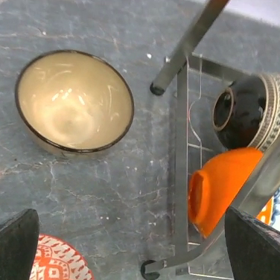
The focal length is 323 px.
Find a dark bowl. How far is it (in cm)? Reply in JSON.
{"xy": [249, 108], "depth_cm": 36.2}
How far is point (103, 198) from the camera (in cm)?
39.1
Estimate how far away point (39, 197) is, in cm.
36.6
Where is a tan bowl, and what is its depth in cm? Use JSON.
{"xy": [75, 103], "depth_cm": 40.4}
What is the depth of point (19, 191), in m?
0.361
